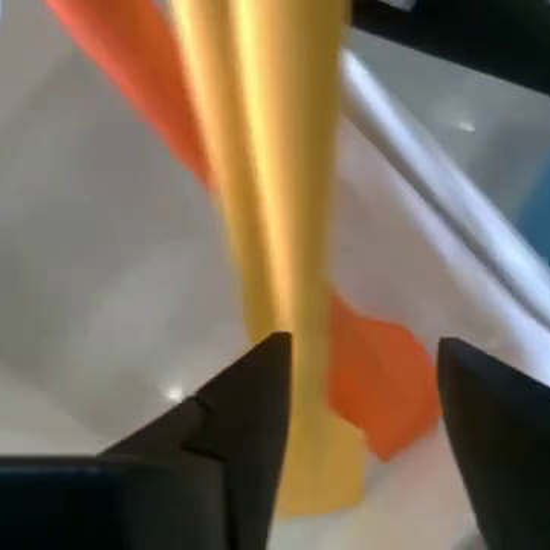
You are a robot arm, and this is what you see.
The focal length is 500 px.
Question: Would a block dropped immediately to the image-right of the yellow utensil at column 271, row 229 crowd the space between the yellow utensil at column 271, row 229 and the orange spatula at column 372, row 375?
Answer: yes

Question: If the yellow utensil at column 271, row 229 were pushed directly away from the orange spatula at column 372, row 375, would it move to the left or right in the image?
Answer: left

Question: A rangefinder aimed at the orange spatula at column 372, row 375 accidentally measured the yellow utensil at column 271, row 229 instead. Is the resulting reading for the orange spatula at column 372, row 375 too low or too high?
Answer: too low

